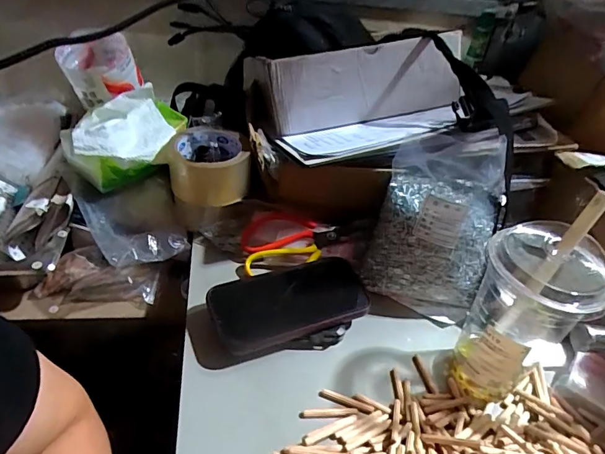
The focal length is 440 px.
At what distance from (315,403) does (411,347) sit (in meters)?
0.126

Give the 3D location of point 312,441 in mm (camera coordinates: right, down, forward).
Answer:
(9, 181, 367)

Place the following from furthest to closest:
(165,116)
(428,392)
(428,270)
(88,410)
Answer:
1. (165,116)
2. (428,270)
3. (428,392)
4. (88,410)

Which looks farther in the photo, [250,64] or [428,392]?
[250,64]

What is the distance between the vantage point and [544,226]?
37.2 cm

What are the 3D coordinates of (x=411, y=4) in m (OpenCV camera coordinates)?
(0.148, -0.301, 0.587)

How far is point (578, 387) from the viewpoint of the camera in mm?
418

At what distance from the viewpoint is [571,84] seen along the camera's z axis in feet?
2.116

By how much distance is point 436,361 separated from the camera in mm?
448

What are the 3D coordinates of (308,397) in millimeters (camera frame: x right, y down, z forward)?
(5, 157, 401)

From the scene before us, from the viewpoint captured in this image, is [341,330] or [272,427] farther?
[341,330]

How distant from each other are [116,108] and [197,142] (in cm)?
10.2

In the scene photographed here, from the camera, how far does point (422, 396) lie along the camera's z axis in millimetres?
408

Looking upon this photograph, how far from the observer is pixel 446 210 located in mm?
423

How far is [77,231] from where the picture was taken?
540mm

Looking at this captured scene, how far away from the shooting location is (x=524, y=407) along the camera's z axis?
41.1cm

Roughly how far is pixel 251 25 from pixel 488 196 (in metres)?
0.359

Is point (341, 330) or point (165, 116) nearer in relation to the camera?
point (341, 330)

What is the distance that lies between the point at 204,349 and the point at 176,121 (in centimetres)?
28.8

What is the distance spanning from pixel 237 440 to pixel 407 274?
0.234m

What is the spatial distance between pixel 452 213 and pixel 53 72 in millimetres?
582

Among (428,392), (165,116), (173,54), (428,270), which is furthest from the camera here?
(173,54)

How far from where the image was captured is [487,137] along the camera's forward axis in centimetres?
49.4
